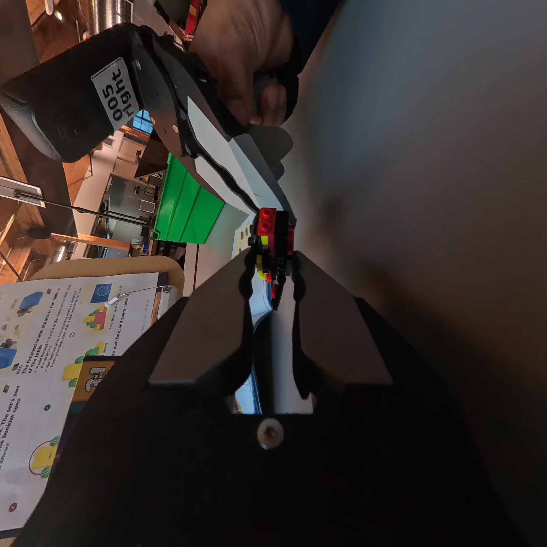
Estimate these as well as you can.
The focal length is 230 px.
[request] Can you tell how far the spot at [545, 347] is from the camera in cm? Format: JSON
[reply] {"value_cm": 6.9}
[request] Is the separation between the bright green ribbed plastic panel at [186, 204] and the camera under 100 cm? Format: JSON
[reply] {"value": true}
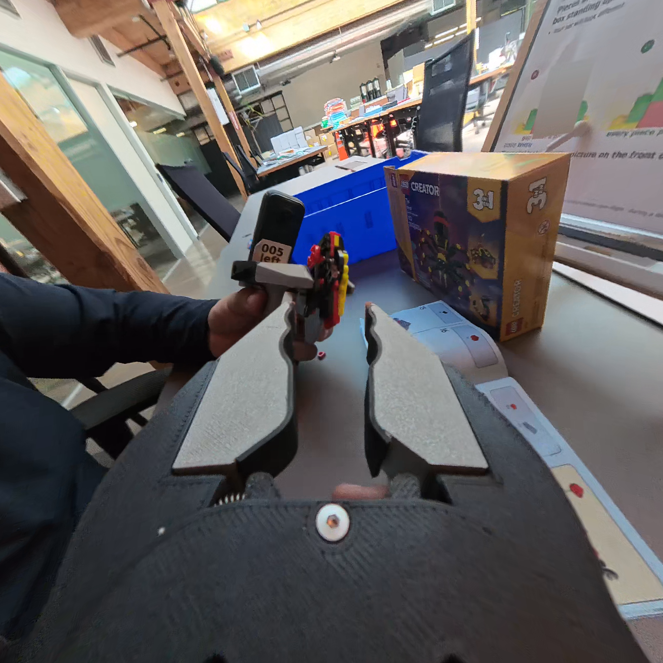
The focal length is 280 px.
[request] Can you tell how far the lego set box at [477, 244] is from the camera in cm? Format: JSON
[reply] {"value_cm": 22.5}
[request] Is the separation between the blue bin at [344, 219] and the camera under 26 cm? Format: JSON
[reply] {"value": false}
